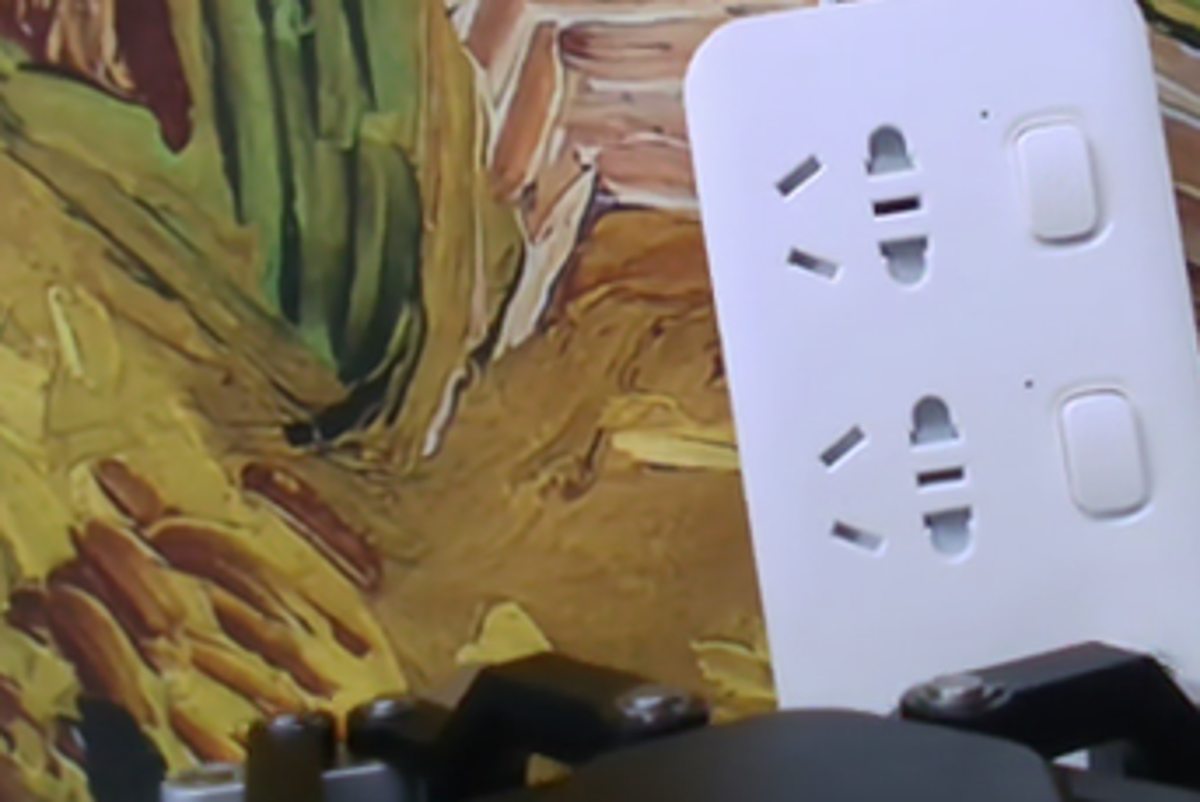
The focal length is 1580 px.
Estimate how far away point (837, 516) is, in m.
0.235
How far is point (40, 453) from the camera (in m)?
0.259
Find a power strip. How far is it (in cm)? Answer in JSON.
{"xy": [928, 124], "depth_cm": 23.8}
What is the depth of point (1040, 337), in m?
0.237
